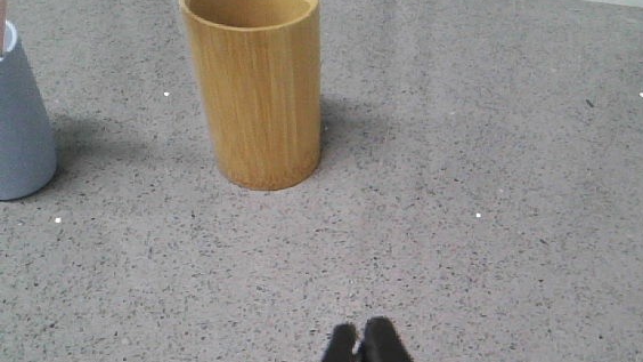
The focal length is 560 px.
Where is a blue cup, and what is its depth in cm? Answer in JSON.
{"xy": [26, 135], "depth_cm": 36.2}
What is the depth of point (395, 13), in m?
0.583
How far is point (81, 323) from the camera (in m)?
0.329
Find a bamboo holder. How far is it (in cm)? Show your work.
Location: (252, 15)
Opposite edges: (198, 78), (319, 75)
Apparent size = sqrt((319 - 198)^2 + (78 - 75)^2) = 121 px
True size ≈ 7.7 cm
Distance = focal length * true size / apparent size = 560 * 7.7 / 121 = 35.6 cm
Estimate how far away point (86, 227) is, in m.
0.376
